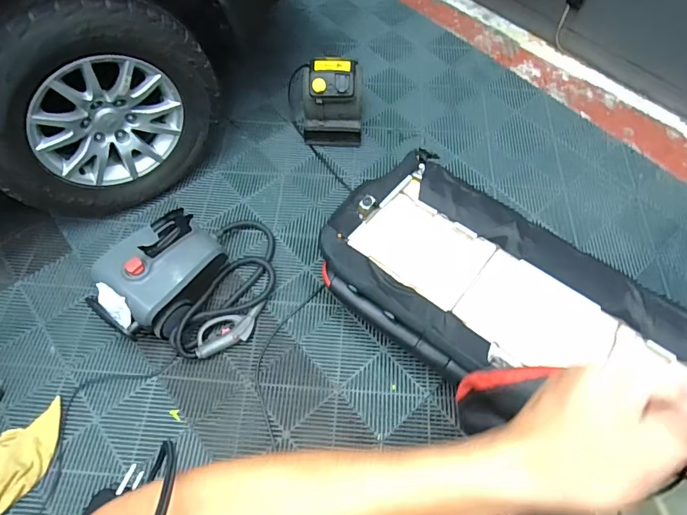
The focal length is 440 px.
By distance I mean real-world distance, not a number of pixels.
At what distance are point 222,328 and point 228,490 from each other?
1174mm

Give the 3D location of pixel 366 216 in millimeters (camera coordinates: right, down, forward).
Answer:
(69, -125, 1346)

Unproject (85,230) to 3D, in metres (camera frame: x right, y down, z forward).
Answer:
(-0.911, -0.096, 1.570)

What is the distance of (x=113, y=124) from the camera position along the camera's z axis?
4.562ft

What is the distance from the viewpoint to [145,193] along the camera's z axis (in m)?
1.58

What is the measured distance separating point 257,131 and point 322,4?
2.807 ft

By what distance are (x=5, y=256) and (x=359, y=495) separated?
1669 mm

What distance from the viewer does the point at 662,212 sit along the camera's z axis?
1.59 meters

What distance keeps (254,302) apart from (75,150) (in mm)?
714

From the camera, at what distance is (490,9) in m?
2.10

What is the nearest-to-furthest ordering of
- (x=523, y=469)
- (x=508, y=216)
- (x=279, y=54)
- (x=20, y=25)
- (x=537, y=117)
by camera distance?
(x=523, y=469), (x=20, y=25), (x=508, y=216), (x=537, y=117), (x=279, y=54)

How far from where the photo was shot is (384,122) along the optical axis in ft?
5.94

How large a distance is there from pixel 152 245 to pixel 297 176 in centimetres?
63.6

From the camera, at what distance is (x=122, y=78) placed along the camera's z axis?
51.03 inches

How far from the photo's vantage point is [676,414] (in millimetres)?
223

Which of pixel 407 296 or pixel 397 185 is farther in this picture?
pixel 397 185

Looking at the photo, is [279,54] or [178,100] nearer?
[178,100]

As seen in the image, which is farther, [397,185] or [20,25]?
[397,185]

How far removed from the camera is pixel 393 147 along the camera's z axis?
176.5cm

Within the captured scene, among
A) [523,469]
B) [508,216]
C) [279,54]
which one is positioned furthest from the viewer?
[279,54]

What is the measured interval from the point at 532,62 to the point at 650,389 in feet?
4.71

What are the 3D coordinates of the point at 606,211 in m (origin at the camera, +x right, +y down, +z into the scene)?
(0.932, -0.165, 1.575)

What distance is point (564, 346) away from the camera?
1.16m
